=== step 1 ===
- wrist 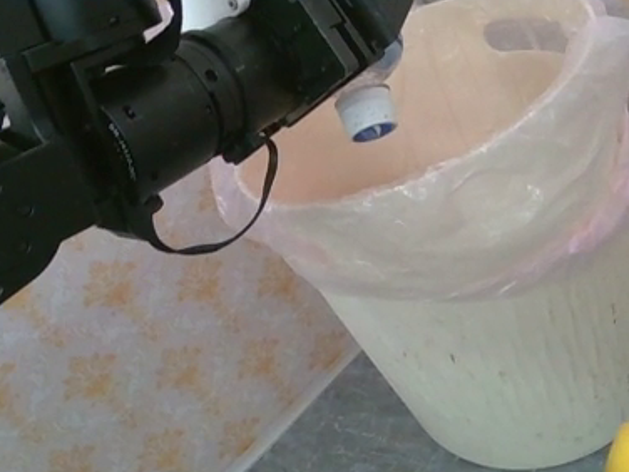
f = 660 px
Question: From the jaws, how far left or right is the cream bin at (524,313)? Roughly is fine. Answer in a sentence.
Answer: Compared with the fingertips, the cream bin at (524,313) sits off to the side by 152 mm right.

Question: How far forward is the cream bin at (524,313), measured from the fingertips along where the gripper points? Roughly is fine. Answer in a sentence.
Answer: Ignoring sideways offset, the cream bin at (524,313) is ahead of the fingertips along the approach axis by 265 mm.

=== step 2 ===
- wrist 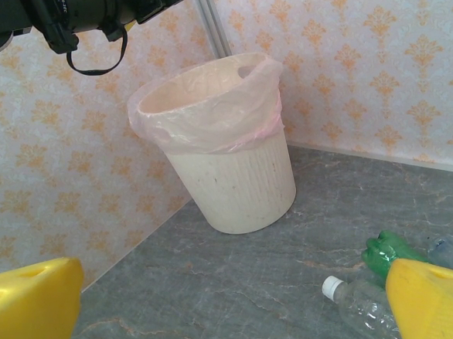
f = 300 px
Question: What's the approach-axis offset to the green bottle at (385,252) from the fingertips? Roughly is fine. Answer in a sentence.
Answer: Along where the gripper points, the separation between its tips and the green bottle at (385,252) is 250 mm.

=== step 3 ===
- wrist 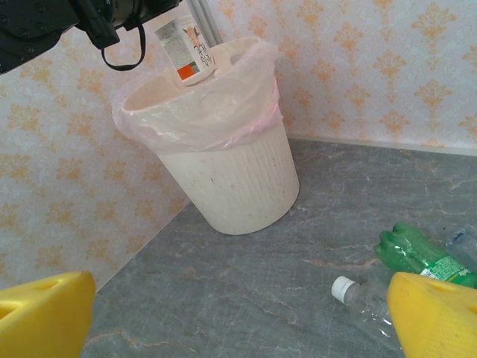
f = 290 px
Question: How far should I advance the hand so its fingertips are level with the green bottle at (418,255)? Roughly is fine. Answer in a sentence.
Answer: The approach-axis offset between the TCP and the green bottle at (418,255) is 203 mm.

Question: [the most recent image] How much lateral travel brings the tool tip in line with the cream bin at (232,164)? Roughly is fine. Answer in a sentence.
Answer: Compared with the fingertips, the cream bin at (232,164) sits off to the side by 15 mm left.

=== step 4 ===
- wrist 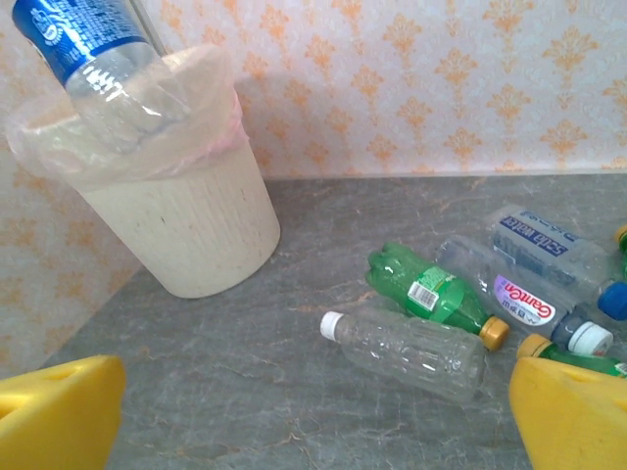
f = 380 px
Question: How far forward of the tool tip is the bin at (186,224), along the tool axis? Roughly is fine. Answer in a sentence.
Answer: The gripper's remaining advance to be level with the bin at (186,224) is 381 mm.

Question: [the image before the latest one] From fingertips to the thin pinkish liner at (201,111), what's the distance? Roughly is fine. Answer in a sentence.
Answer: The straight-line distance between the gripper tips and the thin pinkish liner at (201,111) is 334 mm.

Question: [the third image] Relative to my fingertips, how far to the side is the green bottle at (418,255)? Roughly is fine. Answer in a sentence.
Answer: Compared with the fingertips, the green bottle at (418,255) sits off to the side by 213 mm right.

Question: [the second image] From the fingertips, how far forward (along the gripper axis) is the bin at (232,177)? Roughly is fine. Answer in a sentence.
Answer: The forward distance from the fingertips along the gripper's axis to the bin at (232,177) is 399 mm.

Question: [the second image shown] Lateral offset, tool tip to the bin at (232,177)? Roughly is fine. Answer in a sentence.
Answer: The off-center distance of the bin at (232,177) from the gripper centerline is 5 mm left.

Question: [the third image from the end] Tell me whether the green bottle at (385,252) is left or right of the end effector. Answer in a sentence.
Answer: Horizontally, the green bottle at (385,252) is offset from the gripper to the right.

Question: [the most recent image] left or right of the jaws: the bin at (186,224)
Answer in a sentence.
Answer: To bring the tool in line with the bin at (186,224), nudge it left.

